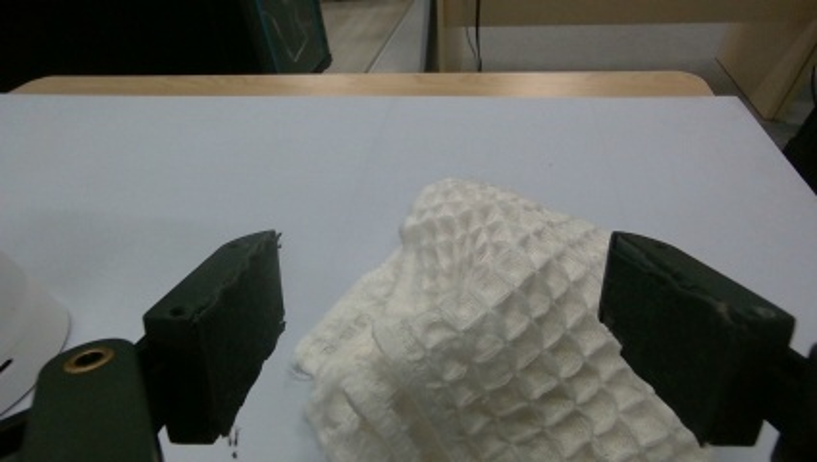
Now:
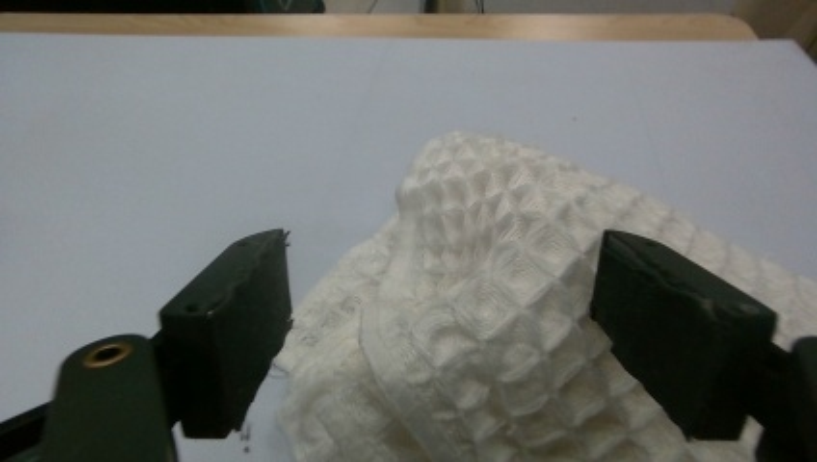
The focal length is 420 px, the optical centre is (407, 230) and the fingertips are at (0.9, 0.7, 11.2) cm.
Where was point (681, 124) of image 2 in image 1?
[641, 169]
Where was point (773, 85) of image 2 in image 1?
[720, 135]
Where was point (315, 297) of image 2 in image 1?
[333, 315]
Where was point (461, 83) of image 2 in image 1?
[455, 136]
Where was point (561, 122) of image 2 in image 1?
[540, 169]
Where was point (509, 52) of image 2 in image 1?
[497, 108]
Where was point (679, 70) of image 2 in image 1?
[641, 122]
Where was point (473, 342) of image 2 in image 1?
[454, 332]
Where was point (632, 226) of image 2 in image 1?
[581, 251]
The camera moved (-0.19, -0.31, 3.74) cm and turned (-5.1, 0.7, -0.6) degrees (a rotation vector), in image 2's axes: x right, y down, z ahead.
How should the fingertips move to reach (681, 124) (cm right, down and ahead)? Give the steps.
Match in image 1: (641, 169)
Lens distortion: small
Without the rotation = (641, 169) rotated by (5.1, -0.7, 0.6) degrees = (639, 133)
Shift in x = 639 - 681 = -42 px
Pixels from centre = 639 - 407 = 232 px
Depth = (focal length * move right - pixels from centre * move ahead) / shift = (420 * (-0.19) - 232 * 3.74) / (-42) = (-79.8 - 867.68) / (-42) = -947.48 / (-42) = 22.6 cm
Right of the camera: about 14.9 cm
Down from the camera: about -5.8 cm
From the fingertips = (right, down, depth) - fingertips = (14.9, -5.8, 22.6) - (0.9, 0.7, 11.2) = (14.0, -6.5, 11.4) cm
Is that point where the fingertips would close? no
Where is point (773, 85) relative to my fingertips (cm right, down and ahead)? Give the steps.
Match in image 1: (720, 135)
Lens distortion: small
Without the rotation = (720, 135) rotated by (5.1, -0.7, 0.6) degrees = (721, 99)
Shift in x = 721 - 773 = -52 px
Pixels from centre = 721 - 407 = 314 px
Depth = (focal length * move right - pixels from centre * move ahead) / shift = (420 * (-0.19) - 314 * 3.74) / (-52) = (-79.8 - 1174.36) / (-52) = -1254.16 / (-52) = 24.1 cm
Right of the camera: about 21.2 cm
Down from the camera: about -8.4 cm
From the fingertips = (right, down, depth) - fingertips = (21.2, -8.4, 24.1) - (0.9, 0.7, 11.2) = (20.3, -9.1, 12.9) cm
Is that point where the fingertips would close? no
